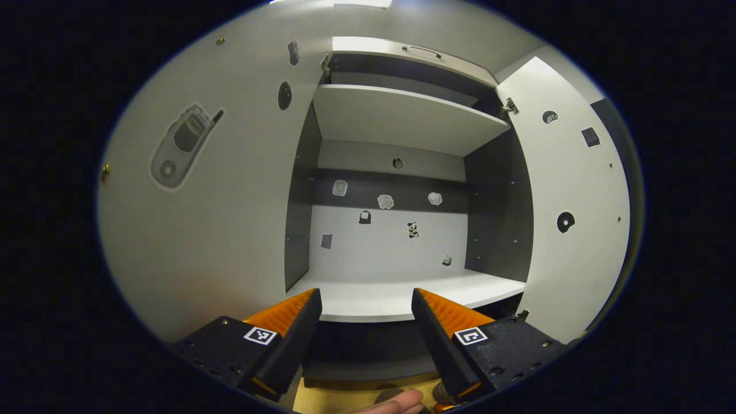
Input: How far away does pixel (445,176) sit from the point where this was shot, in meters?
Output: 0.538 meters, roughly.
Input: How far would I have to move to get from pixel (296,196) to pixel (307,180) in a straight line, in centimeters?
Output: It comes to 9.3 centimeters.
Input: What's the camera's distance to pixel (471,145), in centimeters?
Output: Looks like 46.3 centimeters.
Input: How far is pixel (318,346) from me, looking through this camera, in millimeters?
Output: I'd estimate 320 millimeters.
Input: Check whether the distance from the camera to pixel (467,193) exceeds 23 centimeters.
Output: Yes.
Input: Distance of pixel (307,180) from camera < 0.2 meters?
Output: No.
